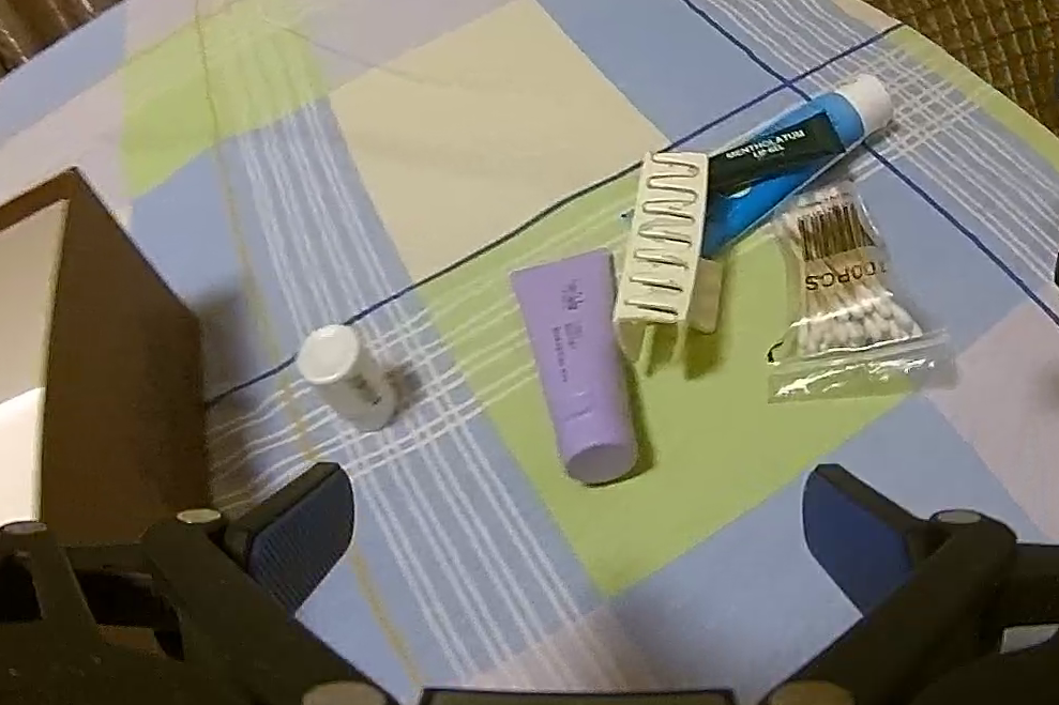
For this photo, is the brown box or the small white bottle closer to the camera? The brown box is nearer the lens.
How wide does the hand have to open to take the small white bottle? Approximately 2.6 cm.
